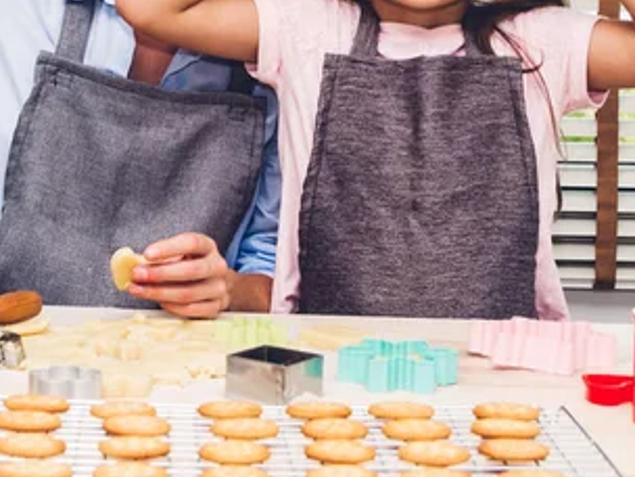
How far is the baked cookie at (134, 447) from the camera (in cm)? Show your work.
Endpoints: (98, 448), (170, 448)
Actual size ≈ 5.9 cm
Size in the image = 170 − 98 = 72 px
Focal length ≈ 1350 px
Distance from the camera = focal length × actual size / size in the image = 1350 × 5.9 / 72 = 110.6 cm
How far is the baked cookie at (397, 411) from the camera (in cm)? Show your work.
Endpoints: (368, 409), (434, 409)
Actual size ≈ 6.0 cm
Size in the image = 434 − 368 = 66 px
Distance from the camera = focal length × actual size / size in the image = 1350 × 6.0 / 66 = 122.7 cm
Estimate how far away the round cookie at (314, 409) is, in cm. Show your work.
Endpoints: (286, 410), (351, 408)
Actual size ≈ 5.9 cm
Size in the image = √((351 − 286)² + (410 − 408)²) = 65 px
Distance from the camera = focal length × actual size / size in the image = 1350 × 5.9 / 65 = 122.5 cm
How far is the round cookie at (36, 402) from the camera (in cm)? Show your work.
Endpoints: (3, 401), (69, 405)
Actual size ≈ 6.0 cm
Size in the image = √((69 − 3)² + (405 − 401)²) = 66 px
Distance from the camera = focal length × actual size / size in the image = 1350 × 6.0 / 66 = 122.7 cm
